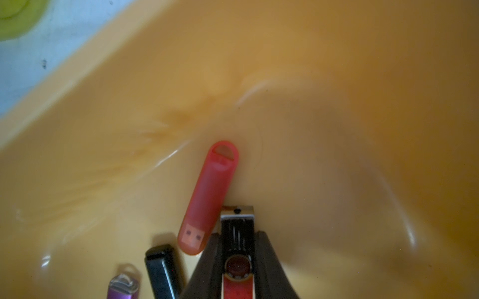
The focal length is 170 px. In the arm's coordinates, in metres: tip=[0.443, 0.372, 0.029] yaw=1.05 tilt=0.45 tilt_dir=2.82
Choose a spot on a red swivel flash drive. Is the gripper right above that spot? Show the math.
Red swivel flash drive: at (237, 233)
Going straight down, the gripper lands at: (237, 242)
Error right in the image ≈ 0.000 m
Error up in the image ≈ 0.010 m
Image right, in the arm's axes = (cos(yaw), sin(yaw)) = (cos(1.05), sin(1.05)) = (0.498, 0.867)
Image up, in the arm's axes = (-sin(yaw), cos(yaw)) = (-0.867, 0.498)
Move = error right * image right + error up * image up = 0.000 * (0.498, 0.867) + 0.010 * (-0.867, 0.498) = (-0.009, 0.005) m
Goal = tip + move = (0.443, 0.372) + (-0.009, 0.005) = (0.434, 0.377) m
Length of the move = sqrt((-0.009)^2 + 0.005^2) = 0.010 m
Lined up (within 0.02 m)? 0.010 < 0.02, so yes
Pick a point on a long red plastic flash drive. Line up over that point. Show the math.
Long red plastic flash drive: at (210, 191)
Going straight down, the gripper lands at: (237, 242)
Error right in the image ≈ -0.015 m
Error up in the image ≈ 0.028 m
Image right, in the arm's axes = (cos(yaw), sin(yaw)) = (cos(1.05), sin(1.05)) = (0.498, 0.867)
Image up, in the arm's axes = (-sin(yaw), cos(yaw)) = (-0.867, 0.498)
Move = error right * image right + error up * image up = -0.015 * (0.498, 0.867) + 0.028 * (-0.867, 0.498) = (-0.032, 0.001) m
Goal = tip + move = (0.443, 0.372) + (-0.032, 0.001) = (0.411, 0.373) m
Length of the move = sqrt((-0.032)^2 + 0.001^2) = 0.032 m
Lined up to begin with (within 0.02 m)? 0.032 >= 0.02, so no
